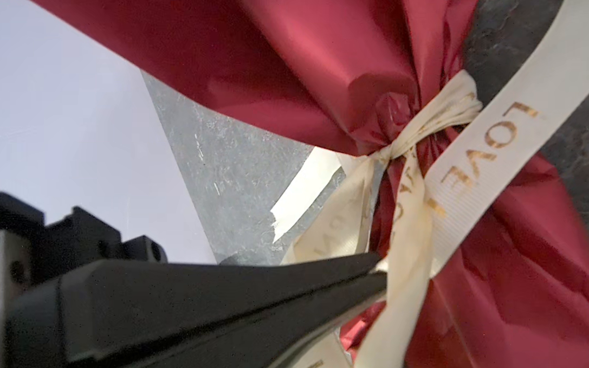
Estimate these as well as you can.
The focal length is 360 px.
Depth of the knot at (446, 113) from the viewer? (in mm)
115 mm
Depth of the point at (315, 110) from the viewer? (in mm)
134 mm
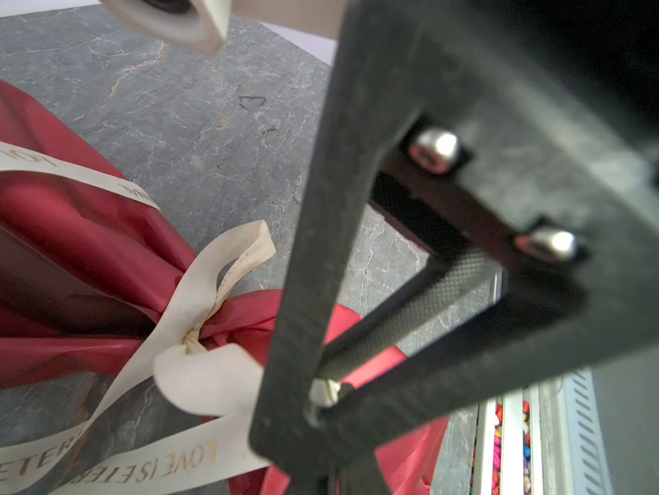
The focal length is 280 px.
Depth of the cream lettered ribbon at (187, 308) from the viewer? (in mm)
177 mm
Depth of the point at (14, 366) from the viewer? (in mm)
146 mm
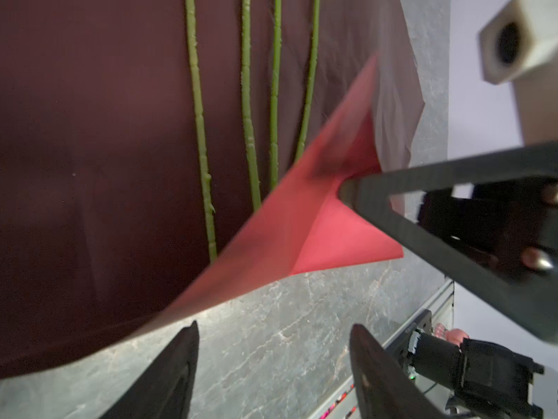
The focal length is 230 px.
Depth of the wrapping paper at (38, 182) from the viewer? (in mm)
99 mm
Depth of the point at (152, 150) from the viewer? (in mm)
131 mm
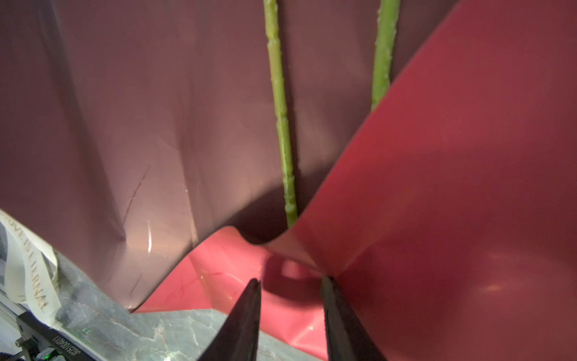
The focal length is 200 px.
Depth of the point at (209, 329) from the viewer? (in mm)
138 mm
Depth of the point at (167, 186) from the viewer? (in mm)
120 mm
